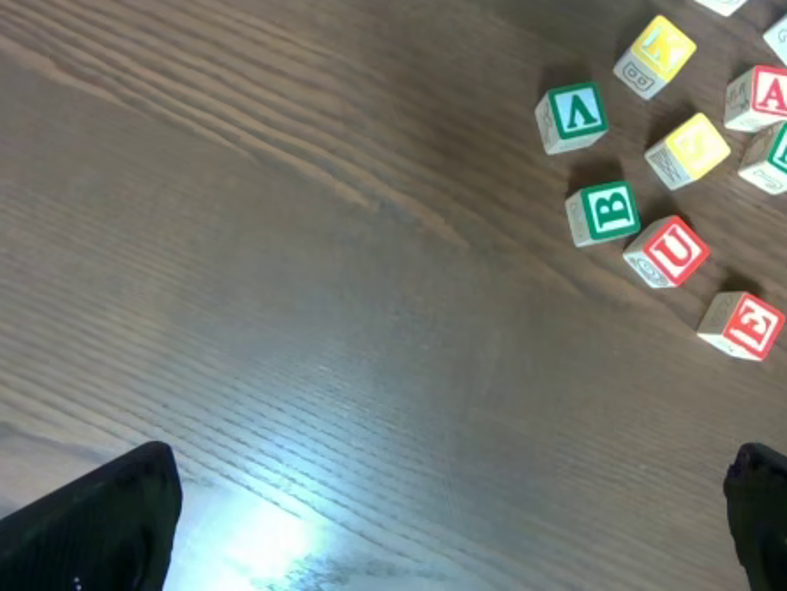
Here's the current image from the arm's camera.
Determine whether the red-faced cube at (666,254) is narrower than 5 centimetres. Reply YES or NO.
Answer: YES
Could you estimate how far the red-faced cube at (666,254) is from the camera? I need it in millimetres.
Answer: Roughly 323 millimetres from the viewpoint.
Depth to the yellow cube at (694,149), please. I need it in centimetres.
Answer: Its depth is about 32.9 centimetres.
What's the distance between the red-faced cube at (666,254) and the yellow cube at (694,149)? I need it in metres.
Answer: It comes to 0.064 metres.
